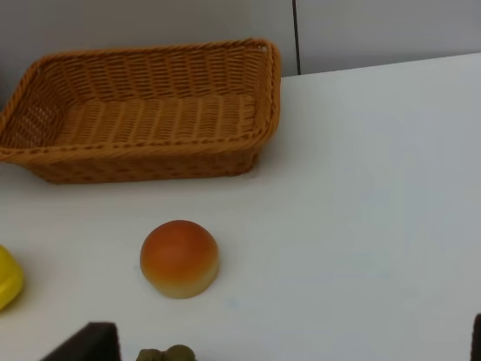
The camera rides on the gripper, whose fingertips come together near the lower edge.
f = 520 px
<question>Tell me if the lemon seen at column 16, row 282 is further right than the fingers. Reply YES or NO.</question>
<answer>NO</answer>
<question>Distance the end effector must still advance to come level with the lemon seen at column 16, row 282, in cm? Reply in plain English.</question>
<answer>Roughly 29.9 cm.</answer>
